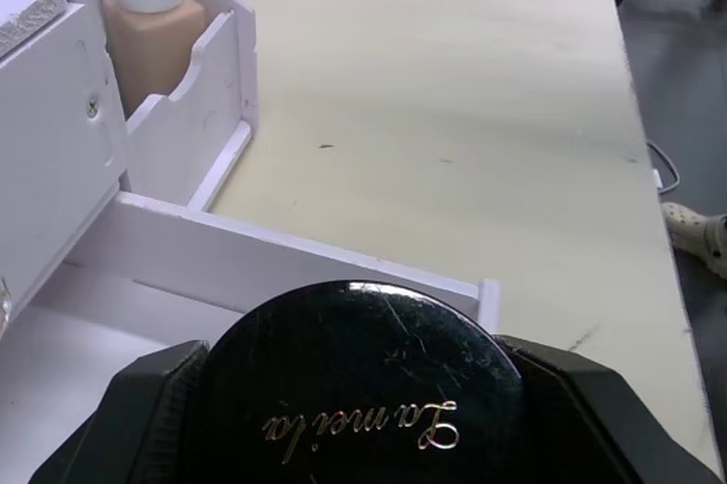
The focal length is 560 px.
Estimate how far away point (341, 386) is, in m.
0.075
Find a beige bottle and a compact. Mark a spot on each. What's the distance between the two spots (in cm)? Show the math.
Beige bottle: at (154, 21), depth ≈ 21.0 cm
Compact: at (360, 462), depth ≈ 7.1 cm
Gap in the image plane ≈ 14.1 cm
Depth gap = 21.0 - 7.1 = 13.9 cm
Total distance = √(gap in the image plane² + depth gap²) = √(14.1² + 13.9²) = 19.8 cm
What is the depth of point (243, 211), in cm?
25.7
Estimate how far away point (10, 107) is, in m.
0.114
